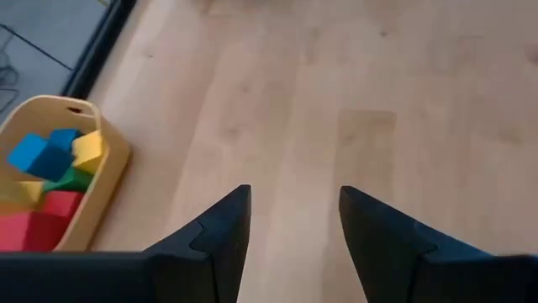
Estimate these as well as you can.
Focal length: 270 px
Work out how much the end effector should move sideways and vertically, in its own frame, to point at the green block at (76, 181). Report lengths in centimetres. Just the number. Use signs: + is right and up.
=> [-18.9, -5.2]
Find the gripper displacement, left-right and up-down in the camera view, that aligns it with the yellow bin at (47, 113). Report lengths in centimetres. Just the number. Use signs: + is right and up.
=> [-22.9, 0.3]
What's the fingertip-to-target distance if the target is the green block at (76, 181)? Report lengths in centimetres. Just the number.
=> 23.3
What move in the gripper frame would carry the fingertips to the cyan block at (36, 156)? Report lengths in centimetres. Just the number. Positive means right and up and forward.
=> [-20.3, -2.2, 11.0]
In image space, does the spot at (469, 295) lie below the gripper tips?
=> yes
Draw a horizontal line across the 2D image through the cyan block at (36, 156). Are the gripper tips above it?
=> no
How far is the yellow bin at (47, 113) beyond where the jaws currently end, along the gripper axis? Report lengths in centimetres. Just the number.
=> 16.3
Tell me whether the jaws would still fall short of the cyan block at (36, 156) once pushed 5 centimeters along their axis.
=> yes
